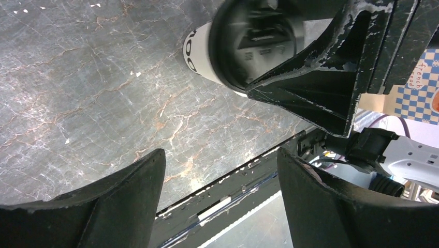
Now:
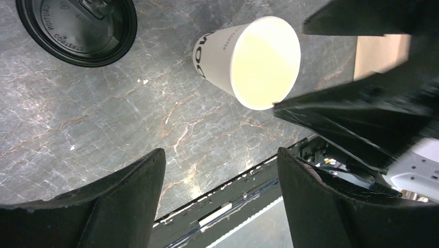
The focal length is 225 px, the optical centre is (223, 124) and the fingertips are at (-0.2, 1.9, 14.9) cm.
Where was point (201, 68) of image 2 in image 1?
[192, 62]
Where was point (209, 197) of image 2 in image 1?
[208, 191]
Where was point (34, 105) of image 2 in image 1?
[27, 98]
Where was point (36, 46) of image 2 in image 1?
[27, 40]
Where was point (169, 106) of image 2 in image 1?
[163, 98]
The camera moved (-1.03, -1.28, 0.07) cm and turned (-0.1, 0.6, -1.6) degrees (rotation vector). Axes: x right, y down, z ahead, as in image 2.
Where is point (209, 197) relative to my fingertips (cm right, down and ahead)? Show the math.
Same point in image 1: (208, 191)
Lens distortion: small
Corrected for the turn = (208, 191) rotated by (0.1, -0.6, 1.6) degrees = (204, 190)
Parallax in y = 190 - 197 = -7 px, too small to triangulate
Depth by eye ≈ 38.9 cm
Right of the camera = (x - centre x) · depth / focal length = (209 - 223) · 38.9 / 225 = -2.4 cm
Down from the camera = (y - centre y) · depth / focal length = (197 - 124) · 38.9 / 225 = 12.6 cm
Offset = (right, down, depth) - fingertips = (-2.4, 12.6, 38.9) - (-0.2, 1.9, 14.9) = (-2.2, 10.7, 24.0) cm
Between the fingers? no
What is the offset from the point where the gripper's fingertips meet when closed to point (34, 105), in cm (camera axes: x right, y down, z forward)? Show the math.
Same point in image 1: (27, 98)
Lens distortion: small
Corrected for the turn = (27, 98) rotated by (0.1, -0.6, 1.6) degrees = (24, 92)
Parallax in y = 92 - 105 = -13 px
Pixels from centre = 92 - 124 = -32 px
Depth = (focal length · move down - pixels from centre · move ahead) / parallax = (225 · (-1.28) - (-32) · 0.07) / (-13) = (-288 - (-2.24)) / (-13) = -285.76 / (-13) = 22.0 cm
Right of the camera ≈ -18.7 cm
Down from the camera ≈ -1.9 cm
Offset = (right, down, depth) - fingertips = (-18.7, -1.9, 22.0) - (-0.2, 1.9, 14.9) = (-18.5, -3.8, 7.1) cm
Between the fingers? no
